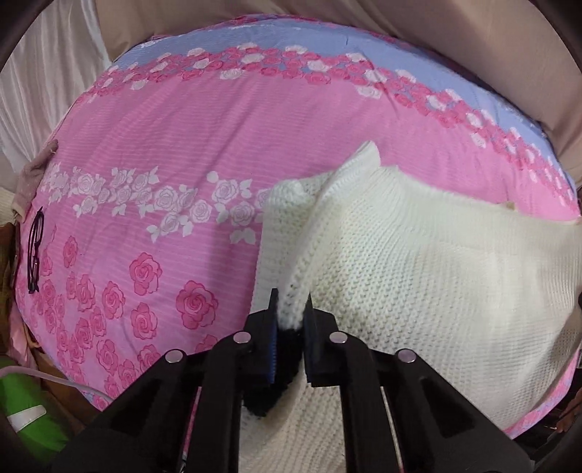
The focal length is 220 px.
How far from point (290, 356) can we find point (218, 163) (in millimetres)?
174

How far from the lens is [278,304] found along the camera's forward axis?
0.314 feet

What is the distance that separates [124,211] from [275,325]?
0.638 ft

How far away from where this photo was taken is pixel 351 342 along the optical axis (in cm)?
7.2

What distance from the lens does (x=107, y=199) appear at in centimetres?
18.4

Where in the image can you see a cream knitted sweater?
(429,262)

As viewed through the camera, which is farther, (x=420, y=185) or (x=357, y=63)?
(x=357, y=63)

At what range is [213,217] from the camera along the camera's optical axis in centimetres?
17.8

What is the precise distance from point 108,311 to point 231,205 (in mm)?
156

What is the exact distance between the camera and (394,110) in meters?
0.23

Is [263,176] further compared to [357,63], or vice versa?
[357,63]

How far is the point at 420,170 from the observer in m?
0.20

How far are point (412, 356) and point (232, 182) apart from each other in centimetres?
18.1

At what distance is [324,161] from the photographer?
19.8 cm

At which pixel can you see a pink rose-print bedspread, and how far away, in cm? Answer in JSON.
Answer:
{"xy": [175, 138], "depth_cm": 20.9}

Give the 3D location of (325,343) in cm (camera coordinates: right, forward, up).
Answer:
(1.3, 7.4, -3.9)

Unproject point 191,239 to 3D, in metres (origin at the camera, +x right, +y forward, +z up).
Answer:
(-0.080, 0.172, -0.004)

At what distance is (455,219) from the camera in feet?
0.56

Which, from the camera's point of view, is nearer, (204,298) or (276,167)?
(204,298)
